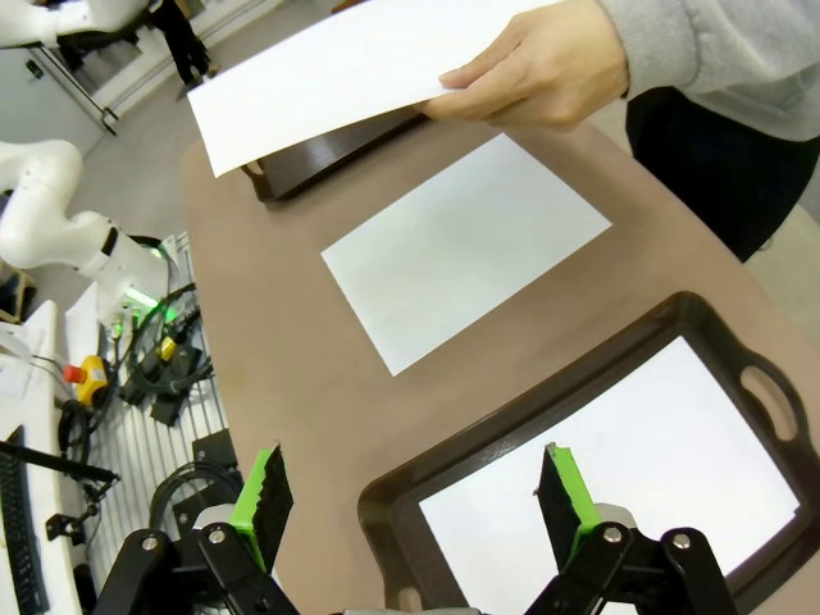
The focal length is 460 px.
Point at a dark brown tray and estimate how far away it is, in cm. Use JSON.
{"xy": [402, 543], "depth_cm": 39.7}
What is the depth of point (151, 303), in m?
0.822
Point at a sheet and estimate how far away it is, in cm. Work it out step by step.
Pixel: (488, 224)
Edges: (356, 315), (557, 178)
Size in the image = √((557 - 356)² + (315 - 178)²) = 243 px
True size ≈ 29.4 cm
Distance from the camera = focal length × true size / size in the image = 460 × 29.4 / 243 = 55.7 cm
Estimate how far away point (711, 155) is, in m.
0.511
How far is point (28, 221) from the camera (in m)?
0.547
